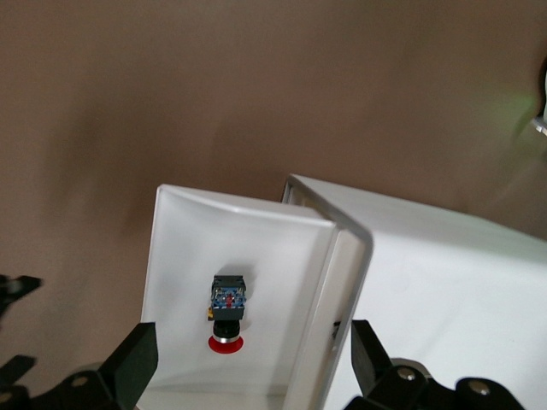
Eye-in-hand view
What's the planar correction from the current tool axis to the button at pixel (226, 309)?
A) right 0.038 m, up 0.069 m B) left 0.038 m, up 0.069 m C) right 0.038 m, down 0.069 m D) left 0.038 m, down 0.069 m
D
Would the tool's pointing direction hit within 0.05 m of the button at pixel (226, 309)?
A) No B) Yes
A
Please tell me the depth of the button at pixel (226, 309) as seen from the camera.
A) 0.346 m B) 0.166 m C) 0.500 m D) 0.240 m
A
